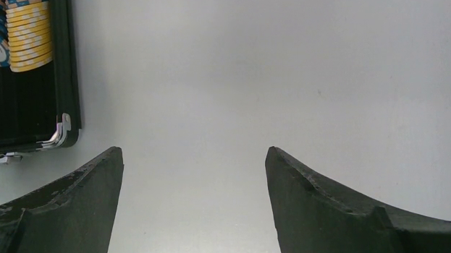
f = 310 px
**Question:** Gripper needs to go left or right to reach the yellow disc at x=40, y=6?
**Answer:** To reach the yellow disc at x=40, y=6, the hand has to go left.

**Question:** How far the fingers are from the case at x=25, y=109? Answer in inches.
**Answer:** The separation between the fingertips and the case measures 7.8 inches.

**Question:** How far past the fingertips, in the pointing direction, is the yellow disc at x=40, y=6? Answer in inches.
**Answer:** The forward offset of the yellow disc at x=40, y=6 from the gripper's fingertips along the gripper's axis is 6.3 inches.

